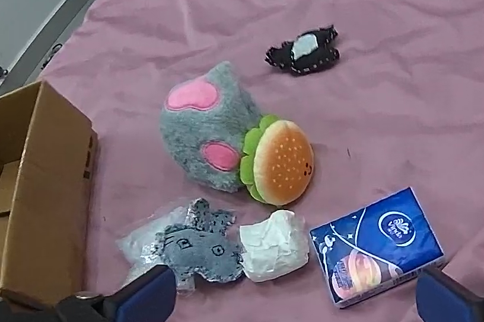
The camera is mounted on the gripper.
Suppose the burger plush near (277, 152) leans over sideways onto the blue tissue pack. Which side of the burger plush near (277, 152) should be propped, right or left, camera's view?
right
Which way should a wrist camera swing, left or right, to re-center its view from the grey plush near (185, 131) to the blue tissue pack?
right
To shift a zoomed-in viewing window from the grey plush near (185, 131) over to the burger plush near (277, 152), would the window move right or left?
right
